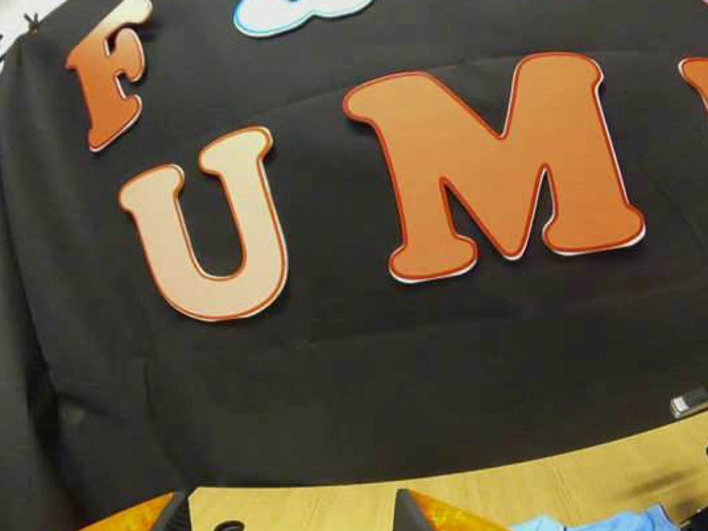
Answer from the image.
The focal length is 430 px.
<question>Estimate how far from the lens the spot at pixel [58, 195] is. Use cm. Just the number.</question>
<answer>70.3</answer>
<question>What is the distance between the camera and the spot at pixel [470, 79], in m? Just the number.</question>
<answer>0.520</answer>
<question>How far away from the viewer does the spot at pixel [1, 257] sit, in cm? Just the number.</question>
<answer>69.8</answer>
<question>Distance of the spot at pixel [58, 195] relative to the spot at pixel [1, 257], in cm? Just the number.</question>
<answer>22.3</answer>
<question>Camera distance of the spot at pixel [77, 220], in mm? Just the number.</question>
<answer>700</answer>
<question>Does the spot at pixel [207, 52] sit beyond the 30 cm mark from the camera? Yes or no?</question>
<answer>Yes.</answer>
